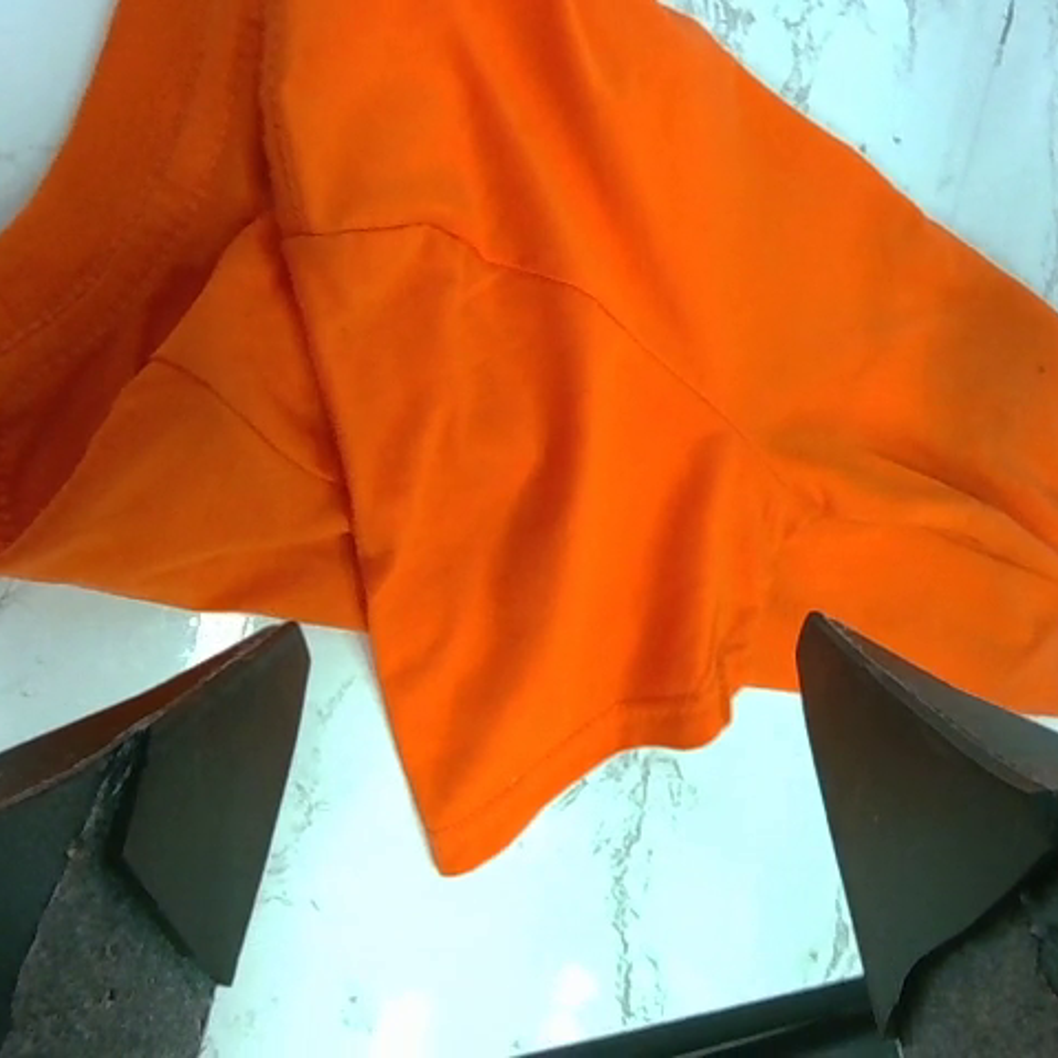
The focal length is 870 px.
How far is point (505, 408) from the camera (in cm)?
23.4
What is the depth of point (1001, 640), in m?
0.455
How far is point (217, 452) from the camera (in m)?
0.179
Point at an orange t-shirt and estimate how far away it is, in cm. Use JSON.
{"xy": [472, 331], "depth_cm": 22.5}
